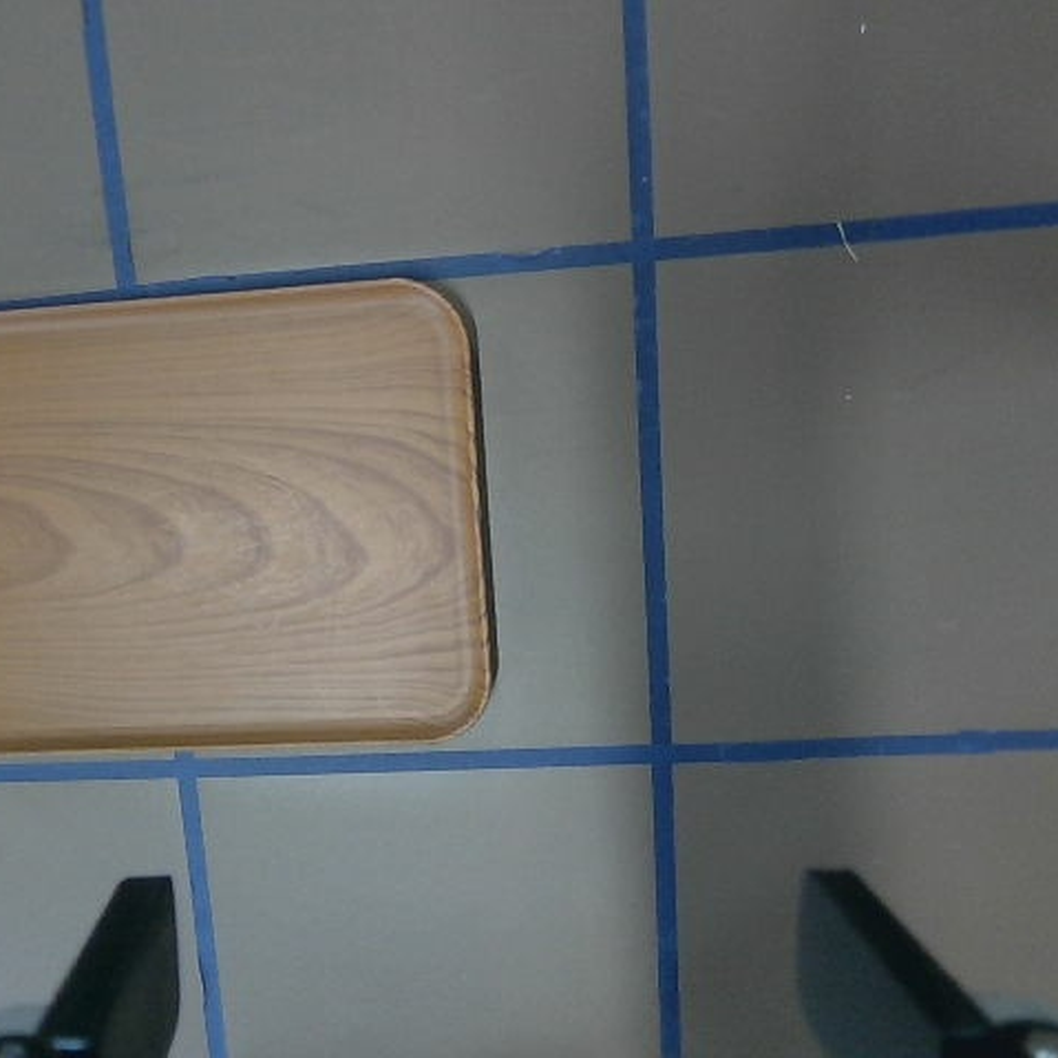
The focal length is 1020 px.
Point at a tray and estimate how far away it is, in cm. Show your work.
Pixel: (166, 522)
Opposite edges: (152, 302), (188, 742)
Apparent size = √((188 - 152)² + (742 - 302)²) = 441 px
Physical size ≈ 22.0 cm
Depth = focal length × physical size / apparent size = 1020 × 22.0 / 441 = 50.9 cm
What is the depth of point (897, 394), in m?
0.459
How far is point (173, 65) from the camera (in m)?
0.466
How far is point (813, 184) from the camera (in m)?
0.447
